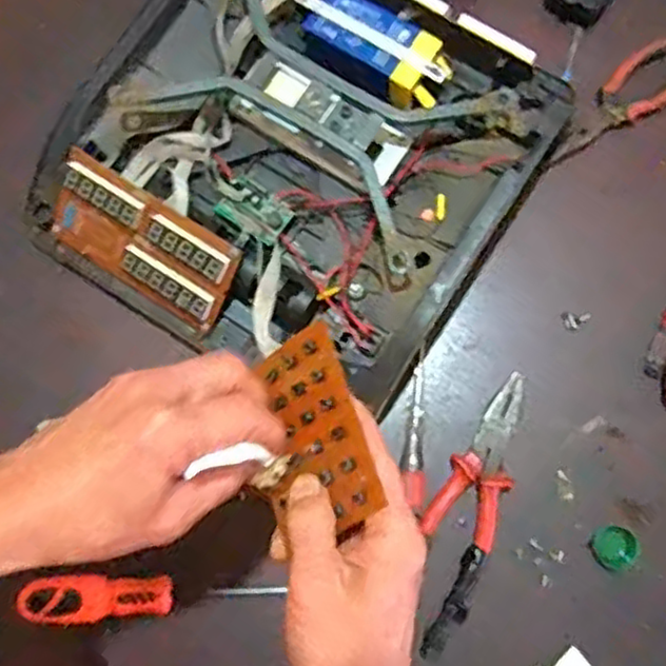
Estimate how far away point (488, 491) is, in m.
0.54
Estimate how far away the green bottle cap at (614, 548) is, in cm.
55.5
